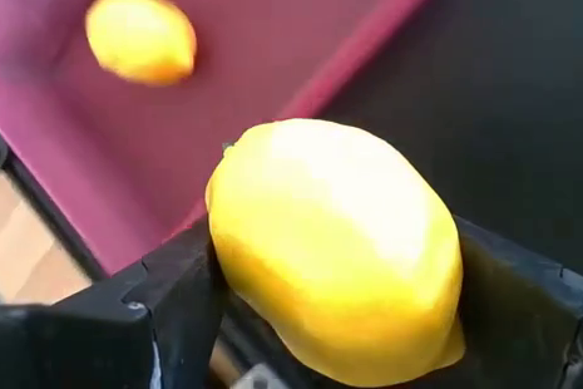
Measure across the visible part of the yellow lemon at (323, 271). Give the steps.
Real span: about 4.6 cm
Endpoints: (269, 322), (423, 178)
Span in the image = sqrt((423 - 269)^2 + (322 - 178)^2) = 211 px
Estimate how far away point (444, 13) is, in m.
0.204
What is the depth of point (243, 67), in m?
0.243
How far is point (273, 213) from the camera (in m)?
0.083
